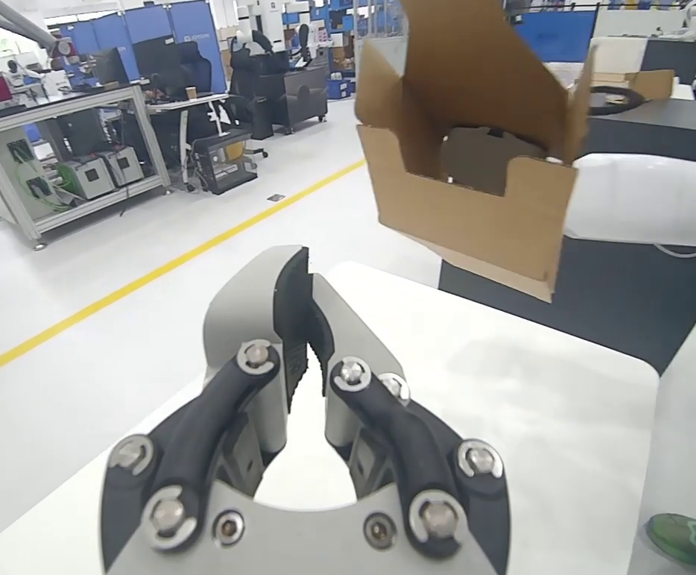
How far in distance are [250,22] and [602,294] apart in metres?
4.631

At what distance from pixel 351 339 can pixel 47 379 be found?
1955 mm

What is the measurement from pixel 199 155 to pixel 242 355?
128.03 inches

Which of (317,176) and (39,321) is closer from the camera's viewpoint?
(39,321)

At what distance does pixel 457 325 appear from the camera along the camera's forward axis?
2.204ft

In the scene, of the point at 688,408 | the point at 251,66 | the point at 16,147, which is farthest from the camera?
the point at 251,66

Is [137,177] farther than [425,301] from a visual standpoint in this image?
Yes

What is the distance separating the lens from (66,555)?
14.76 inches

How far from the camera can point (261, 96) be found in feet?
13.551

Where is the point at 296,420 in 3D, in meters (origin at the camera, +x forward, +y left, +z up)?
(0.528, 0.076, -0.199)

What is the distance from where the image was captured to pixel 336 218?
2533 mm

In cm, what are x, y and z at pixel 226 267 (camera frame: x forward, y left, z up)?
(210.0, 73.8, 12.2)

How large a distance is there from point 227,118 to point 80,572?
4161mm

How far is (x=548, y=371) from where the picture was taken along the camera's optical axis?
58.4 cm

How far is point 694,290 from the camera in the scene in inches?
38.40

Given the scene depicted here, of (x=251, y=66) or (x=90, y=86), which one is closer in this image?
(x=90, y=86)

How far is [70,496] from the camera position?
42.9cm

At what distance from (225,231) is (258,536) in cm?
258.5

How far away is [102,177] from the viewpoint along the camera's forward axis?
8.551 feet

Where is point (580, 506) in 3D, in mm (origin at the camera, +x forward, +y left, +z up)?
(428, -269, -252)

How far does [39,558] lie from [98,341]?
151.9 cm

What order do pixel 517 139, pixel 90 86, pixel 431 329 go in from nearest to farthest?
1. pixel 517 139
2. pixel 431 329
3. pixel 90 86

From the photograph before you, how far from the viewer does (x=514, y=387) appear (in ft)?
1.846
